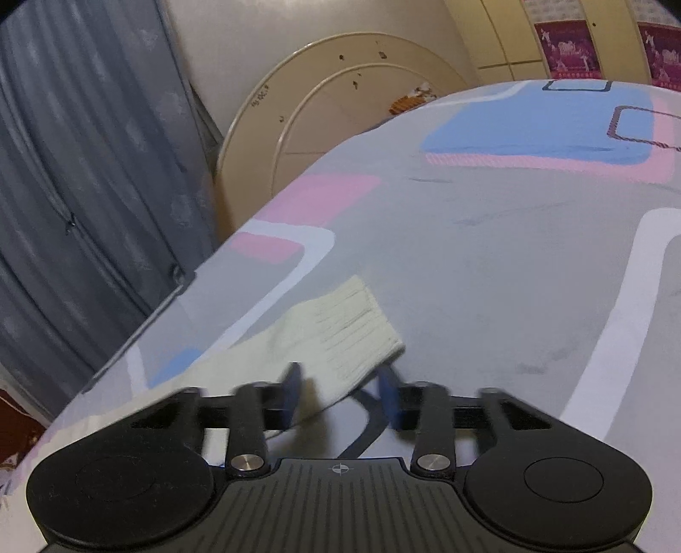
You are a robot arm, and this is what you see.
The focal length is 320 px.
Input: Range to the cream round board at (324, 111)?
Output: Approximately 131 centimeters.
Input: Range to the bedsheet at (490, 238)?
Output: Approximately 21 centimeters.
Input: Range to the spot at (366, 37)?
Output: Approximately 130 centimeters.
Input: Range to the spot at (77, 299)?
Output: Approximately 92 centimeters.
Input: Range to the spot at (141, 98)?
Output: Approximately 84 centimeters.
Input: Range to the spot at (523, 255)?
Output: Approximately 18 centimeters.
